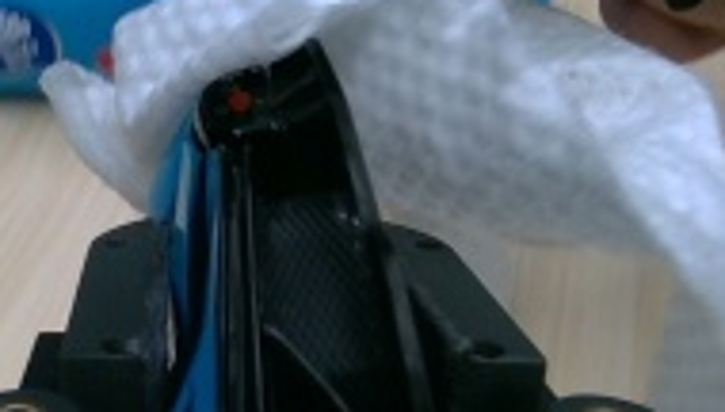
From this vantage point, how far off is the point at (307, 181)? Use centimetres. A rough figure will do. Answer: The point at (307, 181) appears at a camera distance of 10 cm.
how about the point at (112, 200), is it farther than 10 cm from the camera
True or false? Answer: true
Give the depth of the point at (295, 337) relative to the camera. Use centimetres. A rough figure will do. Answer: Seen from the camera, the point at (295, 337) lies at a depth of 8 cm.
